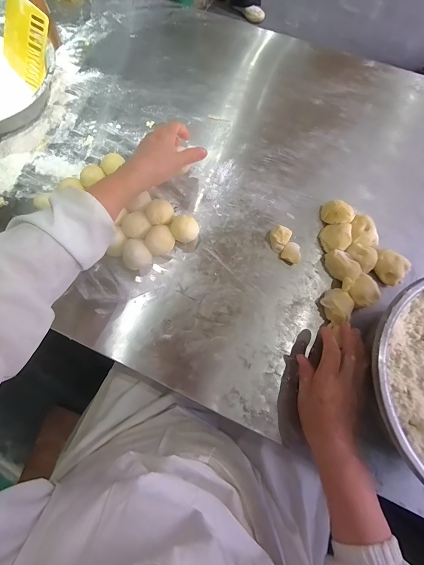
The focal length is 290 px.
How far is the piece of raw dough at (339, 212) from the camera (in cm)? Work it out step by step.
Edge pixels: (319, 212), (355, 212)
Physical size ~ 6.3 cm
Size in the image = 355 - 319 = 36 px
Depth = focal length * physical size / size in the image = 290 * 6.3 / 36 = 50.8 cm
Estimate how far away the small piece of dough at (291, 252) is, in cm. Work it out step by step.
Edge pixels: (298, 244), (285, 262)
Physical size ~ 3.8 cm
Size in the image = sqrt((298 - 285)**2 + (262 - 244)**2) = 22 px
Depth = focal length * physical size / size in the image = 290 * 3.8 / 22 = 50.1 cm
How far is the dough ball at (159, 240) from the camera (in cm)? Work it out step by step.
Edge pixels: (159, 225), (159, 256)
Physical size ~ 5.3 cm
Size in the image = 256 - 225 = 31 px
Depth = focal length * physical size / size in the image = 290 * 5.3 / 31 = 49.6 cm
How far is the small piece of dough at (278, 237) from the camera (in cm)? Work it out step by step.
Edge pixels: (287, 227), (271, 248)
Physical size ~ 4.5 cm
Size in the image = sqrt((287 - 271)**2 + (248 - 227)**2) = 26 px
Depth = focal length * physical size / size in the image = 290 * 4.5 / 26 = 50.2 cm
